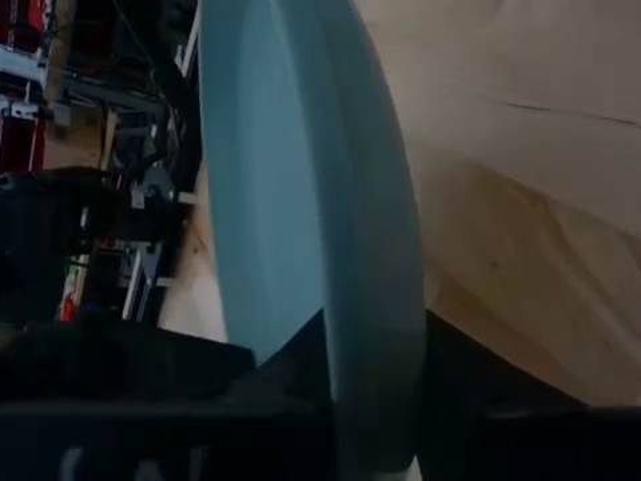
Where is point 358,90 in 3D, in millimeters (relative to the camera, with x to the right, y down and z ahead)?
(7, -26, 76)

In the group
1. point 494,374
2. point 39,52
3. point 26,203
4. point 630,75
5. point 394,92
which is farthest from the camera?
point 39,52

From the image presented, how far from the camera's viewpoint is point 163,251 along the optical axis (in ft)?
1.660

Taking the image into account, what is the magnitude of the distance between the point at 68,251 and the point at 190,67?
220mm

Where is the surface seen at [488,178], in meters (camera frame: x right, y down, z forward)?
(0.070, -0.026, 0.177)

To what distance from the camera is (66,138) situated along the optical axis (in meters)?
2.203

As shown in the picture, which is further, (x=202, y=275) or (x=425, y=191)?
(x=202, y=275)

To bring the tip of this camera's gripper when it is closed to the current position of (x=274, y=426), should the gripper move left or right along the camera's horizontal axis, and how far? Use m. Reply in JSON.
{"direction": "left", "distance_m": 0.019}

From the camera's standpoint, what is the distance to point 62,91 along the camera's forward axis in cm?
212.0

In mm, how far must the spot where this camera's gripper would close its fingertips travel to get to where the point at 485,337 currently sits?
81

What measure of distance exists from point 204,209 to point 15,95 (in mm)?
2193

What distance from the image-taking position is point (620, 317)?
0.431ft

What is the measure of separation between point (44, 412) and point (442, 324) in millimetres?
68

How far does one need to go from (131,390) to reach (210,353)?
0.036 m

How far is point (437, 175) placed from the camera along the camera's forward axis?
0.653ft

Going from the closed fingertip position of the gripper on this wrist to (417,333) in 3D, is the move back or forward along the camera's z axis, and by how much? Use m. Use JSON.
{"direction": "back", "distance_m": 0.035}

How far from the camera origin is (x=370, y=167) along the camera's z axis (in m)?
0.073

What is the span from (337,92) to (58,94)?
8.143ft

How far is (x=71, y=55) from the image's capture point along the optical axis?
2.082m

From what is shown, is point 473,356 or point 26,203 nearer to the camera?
point 473,356

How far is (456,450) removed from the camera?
65mm

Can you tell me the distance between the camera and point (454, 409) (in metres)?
0.065

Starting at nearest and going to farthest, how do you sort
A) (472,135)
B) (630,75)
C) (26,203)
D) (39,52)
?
(630,75), (472,135), (26,203), (39,52)

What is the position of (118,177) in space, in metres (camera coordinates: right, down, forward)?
(-0.230, -0.072, 0.502)

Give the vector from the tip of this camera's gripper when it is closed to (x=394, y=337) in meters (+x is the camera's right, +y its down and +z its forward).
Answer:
(-0.003, -0.004, -0.037)

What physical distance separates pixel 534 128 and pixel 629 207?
0.047 m

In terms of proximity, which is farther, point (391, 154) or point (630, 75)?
point (630, 75)
